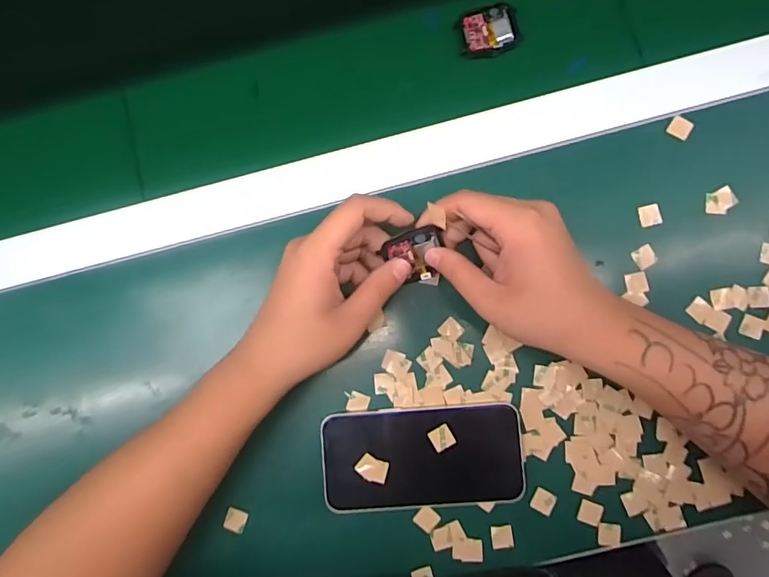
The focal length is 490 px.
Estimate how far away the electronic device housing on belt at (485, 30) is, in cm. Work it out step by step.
Edge pixels: (460, 37), (517, 24)
True size across the view ≈ 4.6 cm
Apparent size = √((517 - 460)² + (37 - 24)²) = 58 px
Distance from the camera = focal length · true size / apparent size = 490 · 4.6 / 58 = 38.9 cm
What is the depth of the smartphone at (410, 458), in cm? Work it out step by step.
Edge pixels: (321, 463), (522, 452)
True size across the view ≈ 14.9 cm
Apparent size = √((522 - 321)² + (463 - 452)²) = 201 px
Distance from the camera = focal length · true size / apparent size = 490 · 14.9 / 201 = 36.3 cm
